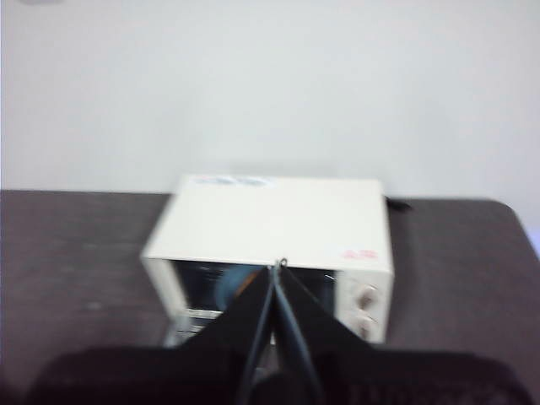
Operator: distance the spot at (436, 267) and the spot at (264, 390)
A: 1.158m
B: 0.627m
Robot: B
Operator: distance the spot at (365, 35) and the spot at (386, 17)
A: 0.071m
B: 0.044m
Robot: B
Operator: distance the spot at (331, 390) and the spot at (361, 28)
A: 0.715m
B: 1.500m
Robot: A
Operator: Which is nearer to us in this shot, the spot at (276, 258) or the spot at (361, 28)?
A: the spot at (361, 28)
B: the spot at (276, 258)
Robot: B
